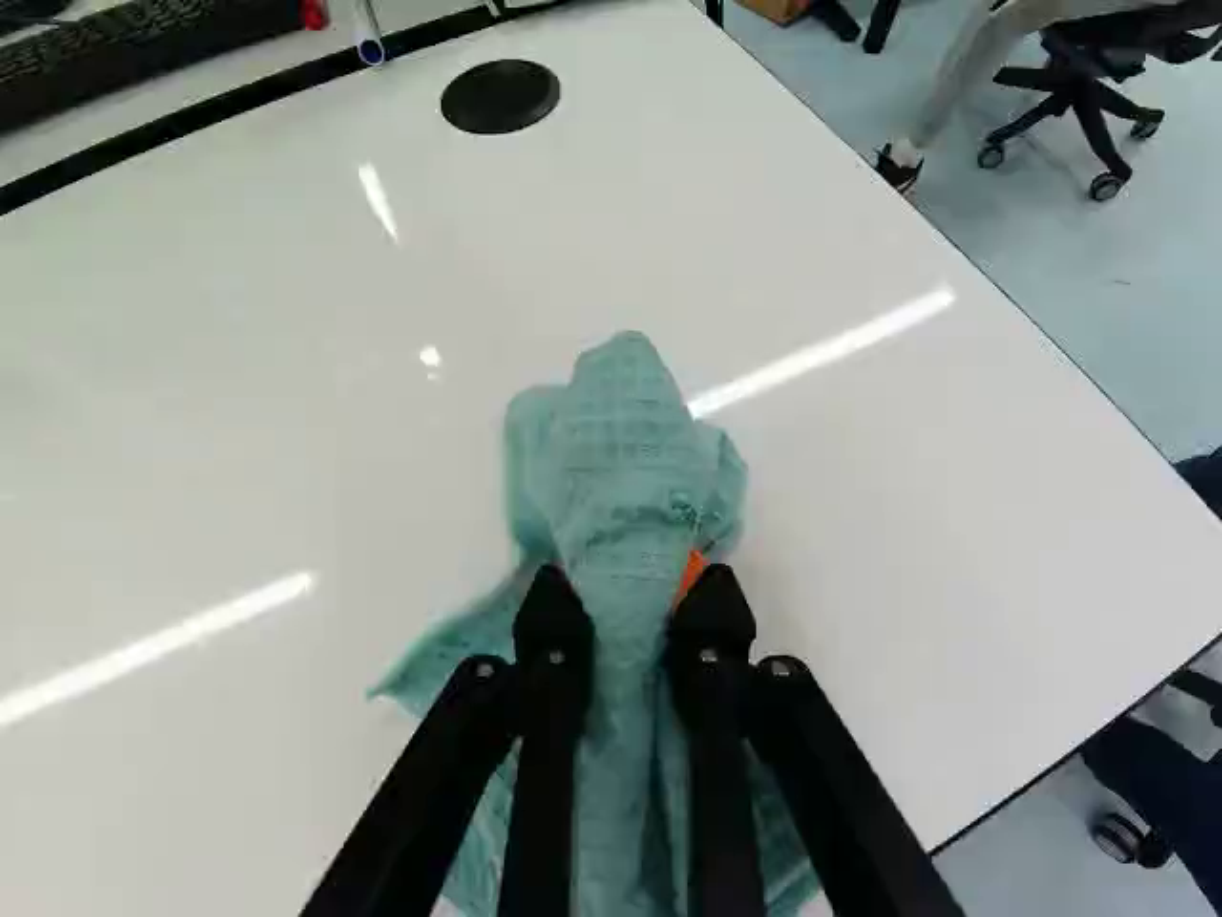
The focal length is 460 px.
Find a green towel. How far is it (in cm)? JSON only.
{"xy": [621, 486], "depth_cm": 14.2}
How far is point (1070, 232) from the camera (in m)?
1.34
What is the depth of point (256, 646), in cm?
20.1
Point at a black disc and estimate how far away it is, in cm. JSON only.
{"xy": [499, 96], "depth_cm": 33.9}
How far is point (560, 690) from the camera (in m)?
0.12
